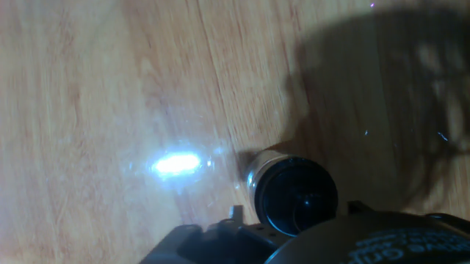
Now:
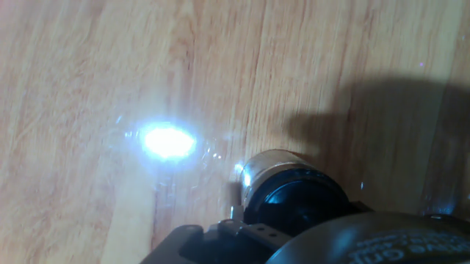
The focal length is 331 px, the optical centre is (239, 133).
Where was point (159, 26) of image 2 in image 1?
[130, 89]
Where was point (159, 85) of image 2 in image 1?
[149, 136]
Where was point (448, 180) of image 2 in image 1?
[407, 116]
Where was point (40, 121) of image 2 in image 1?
[68, 203]
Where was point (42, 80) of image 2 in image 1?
[56, 170]
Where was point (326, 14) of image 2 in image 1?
[257, 25]
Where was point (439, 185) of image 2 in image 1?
[401, 123]
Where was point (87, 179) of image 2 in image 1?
[124, 232]
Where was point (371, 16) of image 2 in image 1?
[294, 11]
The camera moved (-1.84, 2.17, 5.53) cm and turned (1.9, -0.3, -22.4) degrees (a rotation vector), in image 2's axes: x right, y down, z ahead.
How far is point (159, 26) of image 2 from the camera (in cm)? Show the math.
Same point in image 1: (130, 89)
Lens distortion: small
Without the rotation = (130, 89) rotated by (-1.9, 0.3, 22.4) degrees = (155, 62)
Shift in y = 62 - 26 = 36 px
Pixels from centre = 62 - 133 = -71 px
Depth = (focal length * move down - pixels from centre * move ahead) / shift = (331 * 2.17 - (-71) * 5.53) / 36 = (718.27 - (-392.63)) / 36 = 1110.9 / 36 = 30.9 cm
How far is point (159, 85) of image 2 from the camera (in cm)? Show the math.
Same point in image 1: (149, 136)
Lens distortion: small
Without the rotation = (149, 136) rotated by (-1.9, 0.3, 22.4) degrees = (154, 113)
Shift in y = 113 - 85 = 28 px
Pixels from centre = 113 - 133 = -20 px
Depth = (focal length * move down - pixels from centre * move ahead) / shift = (331 * 2.17 - (-20) * 5.53) / 28 = (718.27 - (-110.6)) / 28 = 828.87 / 28 = 29.6 cm
